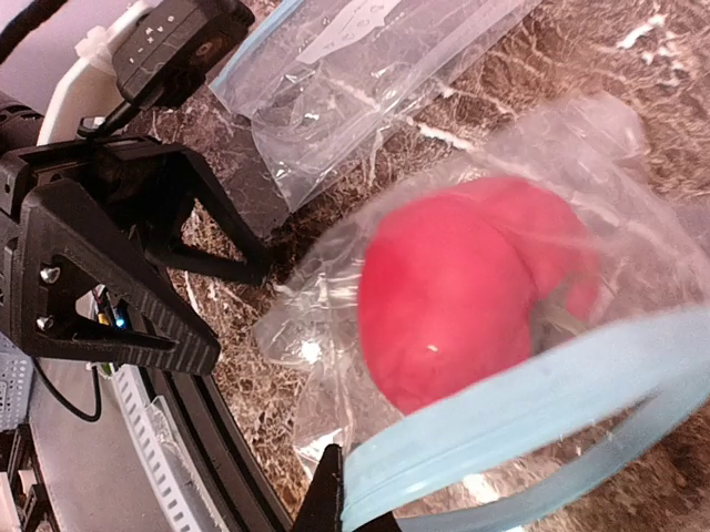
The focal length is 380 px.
Q: Where along the depth axis is pixel 109,101, counting from the camera? Roughly is fine. Use a full sentence.
A: The camera is separated from pixel 109,101 by 125mm.
Q: How far back from the lens is pixel 56,243? Roughly is fine. Use a full sentence.
A: In camera coordinates, pixel 56,243 has a depth of 89mm.
Q: Of pixel 81,471 and pixel 286,289, which has the smaller depth? Use a full sentence.
A: Of the two, pixel 81,471 and pixel 286,289, the one nearest the camera is pixel 286,289.
Q: what's the real distance pixel 606,507 to pixel 81,471
Roughly is fine. Use a full sentence.
A: The distance of pixel 606,507 from pixel 81,471 is about 486mm.
Q: Pixel 601,190 — depth? Roughly is fine. Use a full sentence.
A: The distance from the camera to pixel 601,190 is 133mm.
Q: depth from camera for pixel 526,154
Roughly is fine. Use a full sentence.
A: The camera's distance to pixel 526,154 comes out to 152mm.
